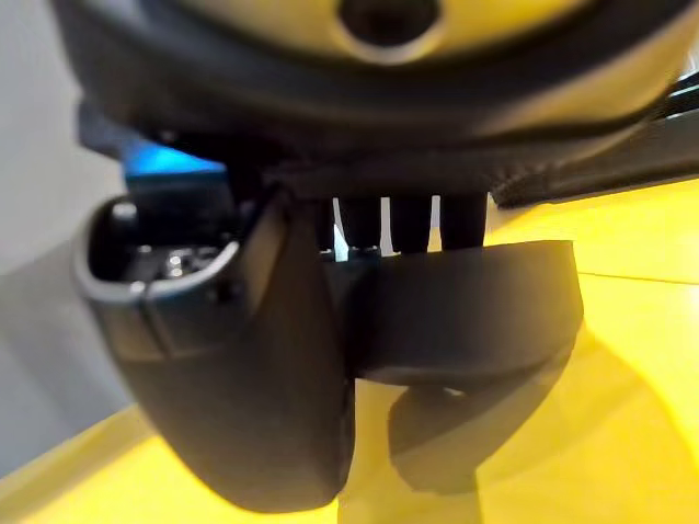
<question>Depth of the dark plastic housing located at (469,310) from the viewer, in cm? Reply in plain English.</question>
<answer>The range from the camera to the dark plastic housing located at (469,310) is 10.8 cm.</answer>
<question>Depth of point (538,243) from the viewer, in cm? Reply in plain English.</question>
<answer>The range from the camera to point (538,243) is 11.7 cm.</answer>
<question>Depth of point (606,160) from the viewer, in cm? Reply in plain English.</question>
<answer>The range from the camera to point (606,160) is 26.5 cm.</answer>
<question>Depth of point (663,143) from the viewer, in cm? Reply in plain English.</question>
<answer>The range from the camera to point (663,143) is 22.6 cm.</answer>
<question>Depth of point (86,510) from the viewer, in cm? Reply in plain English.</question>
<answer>The range from the camera to point (86,510) is 16.8 cm.</answer>
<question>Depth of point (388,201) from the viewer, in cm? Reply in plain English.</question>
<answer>The range from the camera to point (388,201) is 15.2 cm.</answer>
